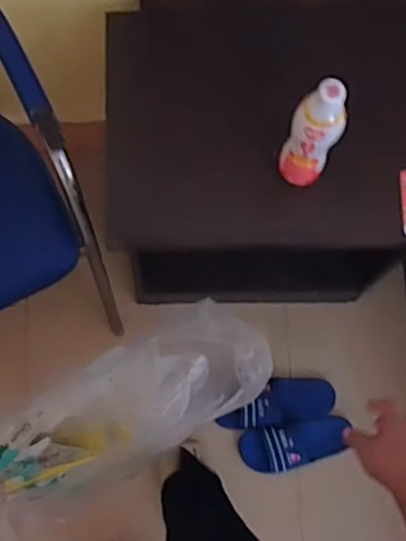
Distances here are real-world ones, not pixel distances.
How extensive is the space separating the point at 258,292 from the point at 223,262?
0.115 m

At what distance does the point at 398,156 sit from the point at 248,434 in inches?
24.61

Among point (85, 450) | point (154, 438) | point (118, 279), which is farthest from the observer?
point (118, 279)

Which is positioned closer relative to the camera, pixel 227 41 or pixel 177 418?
pixel 177 418

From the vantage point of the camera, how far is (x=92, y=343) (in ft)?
4.527

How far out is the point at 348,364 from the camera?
53.39 inches

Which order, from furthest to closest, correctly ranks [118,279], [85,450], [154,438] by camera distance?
[118,279] → [85,450] → [154,438]

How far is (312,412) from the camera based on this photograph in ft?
4.156

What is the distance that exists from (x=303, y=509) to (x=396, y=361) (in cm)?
38.6

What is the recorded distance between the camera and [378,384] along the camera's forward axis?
1353mm

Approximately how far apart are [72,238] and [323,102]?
44.0 centimetres

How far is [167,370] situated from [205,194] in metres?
0.288

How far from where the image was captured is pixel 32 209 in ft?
3.314

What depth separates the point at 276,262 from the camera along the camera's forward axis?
1.272 metres

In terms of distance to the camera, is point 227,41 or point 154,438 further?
point 227,41

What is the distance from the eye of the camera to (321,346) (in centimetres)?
135.2

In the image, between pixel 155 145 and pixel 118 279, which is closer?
pixel 155 145

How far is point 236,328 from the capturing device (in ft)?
2.405

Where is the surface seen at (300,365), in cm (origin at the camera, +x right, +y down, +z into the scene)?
(21.4, 21.0, 134.0)

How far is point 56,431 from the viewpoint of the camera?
0.893 meters

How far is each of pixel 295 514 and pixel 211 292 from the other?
1.669 feet

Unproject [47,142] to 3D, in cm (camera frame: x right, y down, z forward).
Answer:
(-20.8, -16.8, 83.3)

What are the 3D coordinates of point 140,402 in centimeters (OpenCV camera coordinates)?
(-8.4, 17.8, 80.5)
